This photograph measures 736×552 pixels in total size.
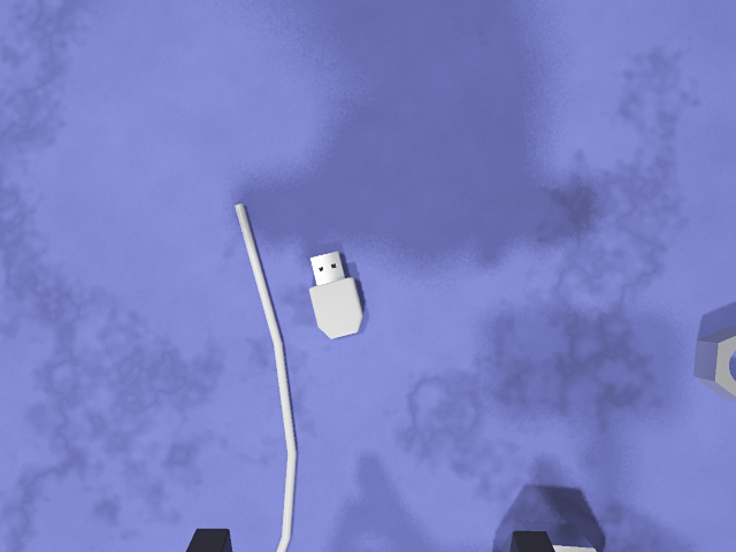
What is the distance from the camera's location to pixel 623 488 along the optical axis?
21.0 cm

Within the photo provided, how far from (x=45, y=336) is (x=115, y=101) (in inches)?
4.14

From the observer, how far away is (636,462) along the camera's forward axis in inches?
8.27

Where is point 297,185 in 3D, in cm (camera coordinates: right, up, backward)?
(-3.0, 3.9, -21.9)

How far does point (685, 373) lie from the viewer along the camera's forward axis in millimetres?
211

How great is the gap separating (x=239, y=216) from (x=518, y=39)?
0.462 feet

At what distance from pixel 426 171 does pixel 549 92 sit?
2.46 inches

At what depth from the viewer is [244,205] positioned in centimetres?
21.9

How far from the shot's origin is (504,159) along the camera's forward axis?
218 millimetres

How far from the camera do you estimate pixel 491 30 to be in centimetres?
22.1

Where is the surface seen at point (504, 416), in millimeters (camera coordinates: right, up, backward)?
(56, -58, -212)

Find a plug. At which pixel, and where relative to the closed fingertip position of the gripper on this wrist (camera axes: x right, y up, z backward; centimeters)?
(335, 297), offset (-1.4, 5.2, -9.2)

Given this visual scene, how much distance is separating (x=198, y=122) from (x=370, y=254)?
0.094 meters

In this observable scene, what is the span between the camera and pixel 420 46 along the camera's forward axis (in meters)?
0.221

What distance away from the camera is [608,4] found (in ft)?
0.722
